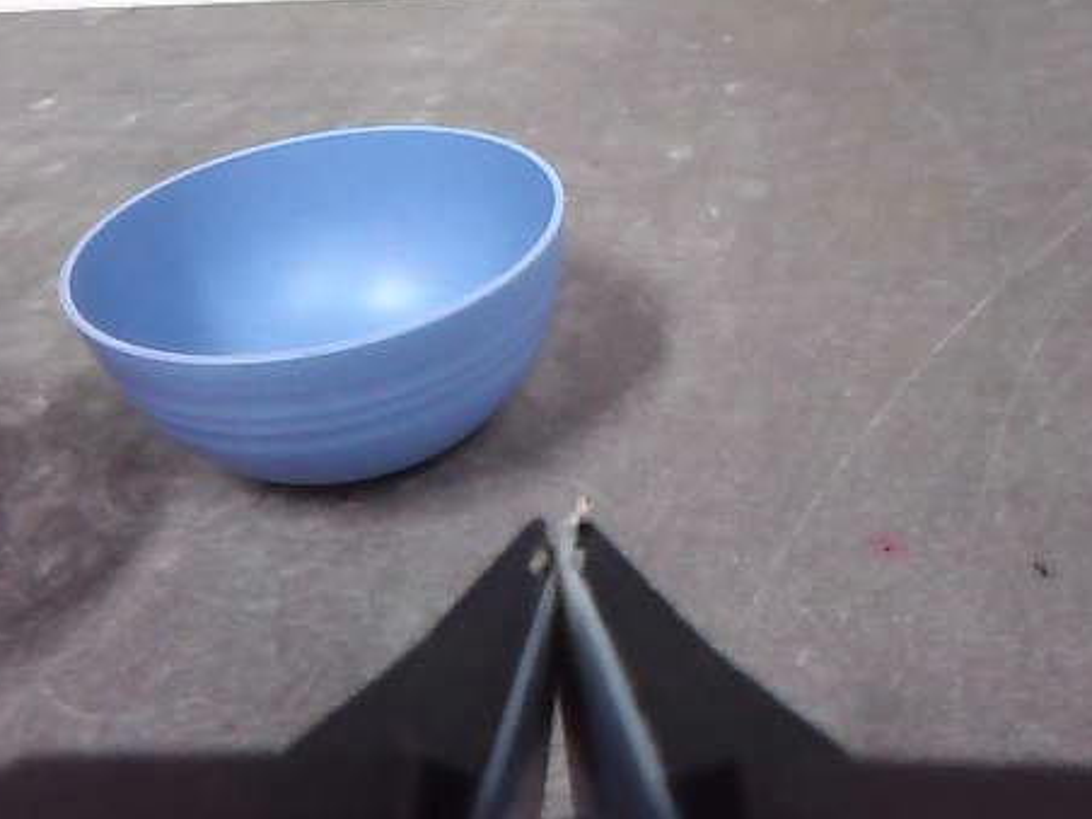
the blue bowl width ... 12.4 centimeters
